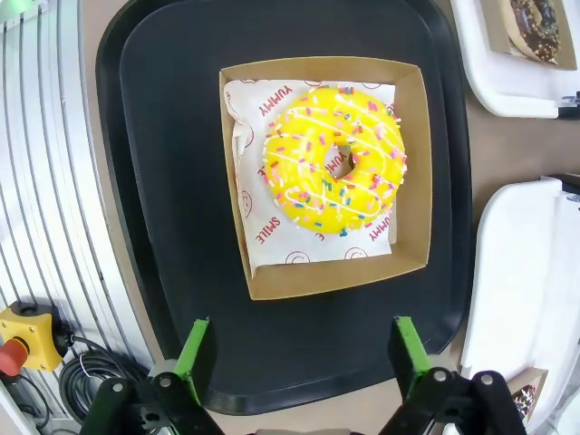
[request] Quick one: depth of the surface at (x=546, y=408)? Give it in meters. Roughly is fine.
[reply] Maybe 0.39 meters.
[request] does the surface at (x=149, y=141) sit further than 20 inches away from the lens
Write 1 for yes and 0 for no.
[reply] 0
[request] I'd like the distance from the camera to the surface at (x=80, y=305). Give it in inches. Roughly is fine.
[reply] Roughly 14 inches from the viewpoint.
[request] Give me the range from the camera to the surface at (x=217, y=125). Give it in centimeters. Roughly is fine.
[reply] Roughly 21 centimeters.
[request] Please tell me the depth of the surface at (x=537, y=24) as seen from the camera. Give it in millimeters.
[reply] 202 millimeters, roughly.
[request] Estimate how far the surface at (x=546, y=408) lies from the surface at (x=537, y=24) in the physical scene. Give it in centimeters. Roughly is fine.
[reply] 61 centimeters
